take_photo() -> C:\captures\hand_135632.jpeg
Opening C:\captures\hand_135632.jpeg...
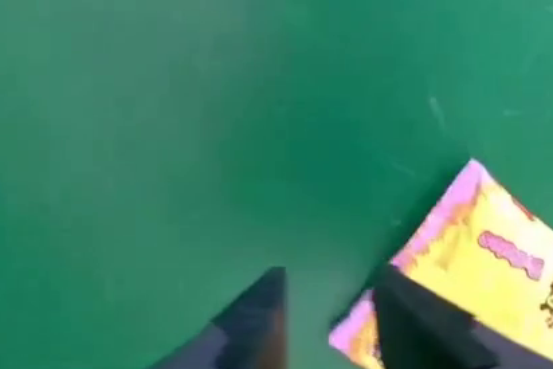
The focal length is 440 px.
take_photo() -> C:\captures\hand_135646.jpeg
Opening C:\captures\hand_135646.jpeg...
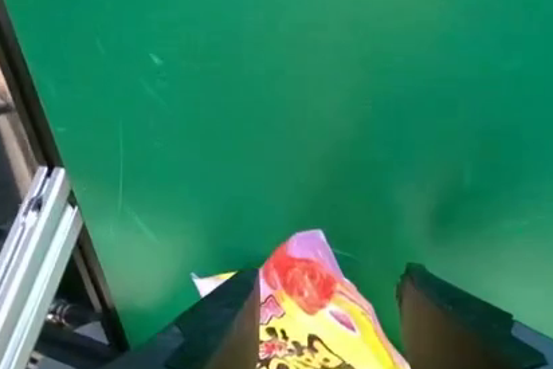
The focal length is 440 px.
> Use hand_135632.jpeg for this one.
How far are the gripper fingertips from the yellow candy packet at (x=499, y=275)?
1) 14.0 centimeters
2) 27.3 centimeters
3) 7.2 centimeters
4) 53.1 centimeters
3)
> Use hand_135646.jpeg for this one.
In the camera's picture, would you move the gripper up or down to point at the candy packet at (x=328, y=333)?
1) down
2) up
1)
